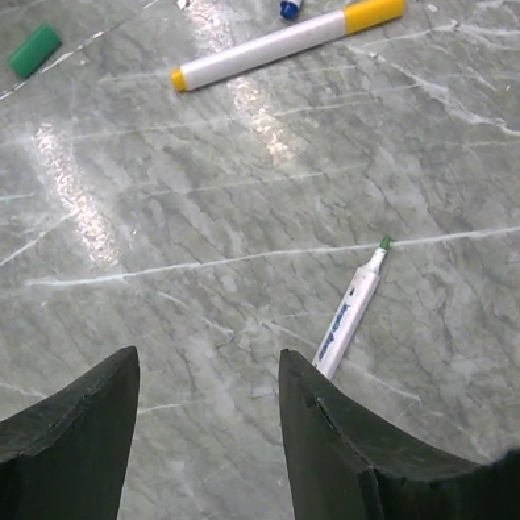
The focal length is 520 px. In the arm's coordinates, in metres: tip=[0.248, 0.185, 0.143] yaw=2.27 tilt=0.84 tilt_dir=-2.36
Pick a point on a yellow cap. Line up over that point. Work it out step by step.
Yellow cap: pixel (374, 11)
Spot straight below the gripper: (239, 322)
Error right in the image ~ 0.068 m
Error up in the image ~ 0.157 m
Image right, in the arm's axes = (cos(yaw), sin(yaw)) = (cos(2.27), sin(2.27)) = (-0.644, 0.765)
Image up, in the arm's axes = (-sin(yaw), cos(yaw)) = (-0.765, -0.644)
Move = error right * image right + error up * image up = 0.068 * (-0.644, 0.765) + 0.157 * (-0.765, -0.644) = (-0.164, -0.049) m
Target = tip + move = (0.248, 0.185) + (-0.164, -0.049) = (0.084, 0.136) m
Length of the move = sqrt((-0.164)**2 + (-0.049)**2) = 0.171 m
Already lined up (within 0.02 m)? 0.171 >= 0.02, so no
